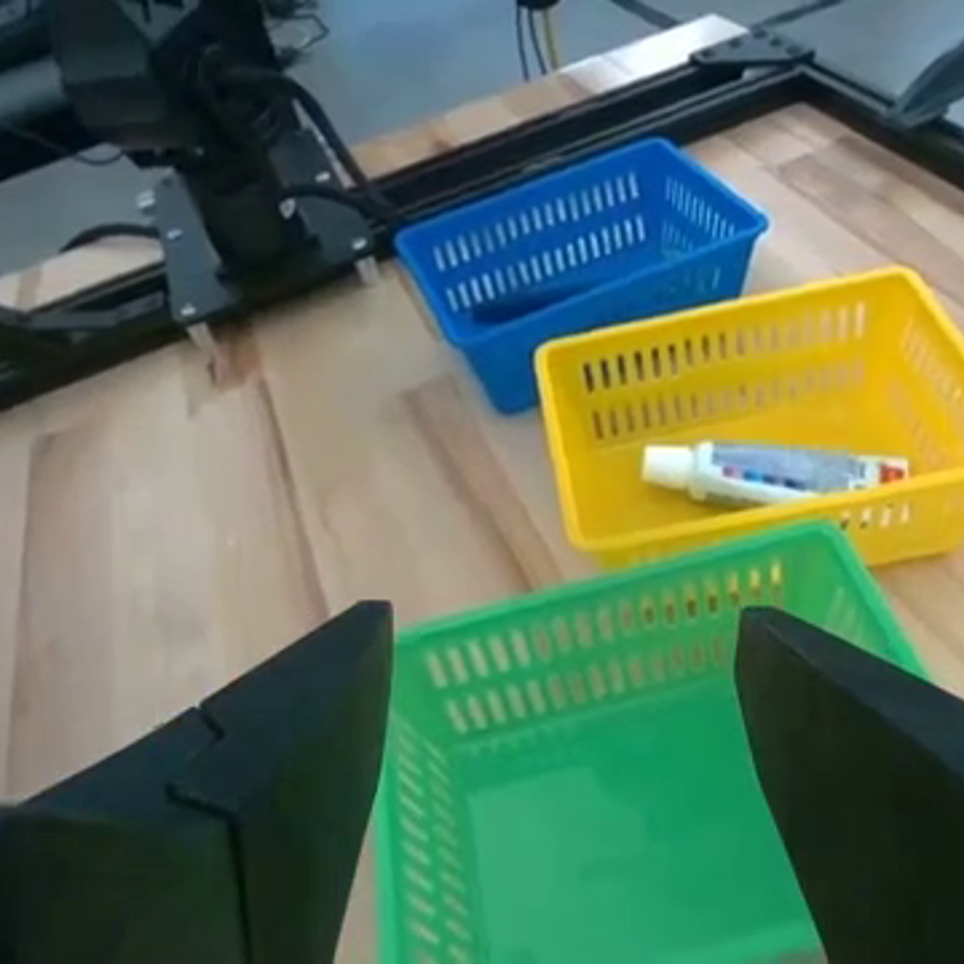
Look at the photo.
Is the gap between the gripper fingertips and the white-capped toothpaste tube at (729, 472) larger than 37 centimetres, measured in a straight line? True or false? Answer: False.
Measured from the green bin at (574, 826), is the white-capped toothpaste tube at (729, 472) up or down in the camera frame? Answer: Up.
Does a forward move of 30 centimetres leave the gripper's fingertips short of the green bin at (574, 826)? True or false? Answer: False.
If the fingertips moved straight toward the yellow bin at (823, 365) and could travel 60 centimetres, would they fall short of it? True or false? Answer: False.
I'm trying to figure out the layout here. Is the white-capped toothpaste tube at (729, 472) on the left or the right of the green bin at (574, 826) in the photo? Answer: Right.
